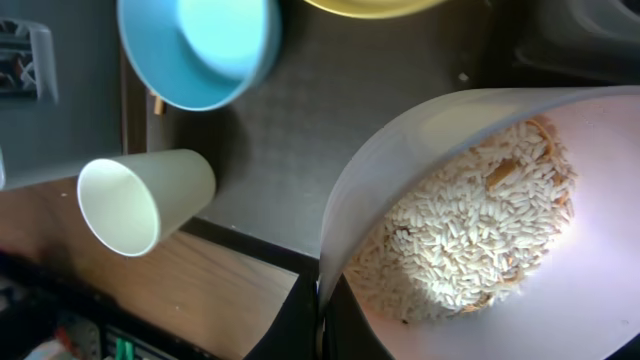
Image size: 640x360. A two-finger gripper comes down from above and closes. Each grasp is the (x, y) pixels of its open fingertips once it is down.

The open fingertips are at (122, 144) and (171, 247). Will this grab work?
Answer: Yes

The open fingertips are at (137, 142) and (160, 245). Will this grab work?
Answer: Yes

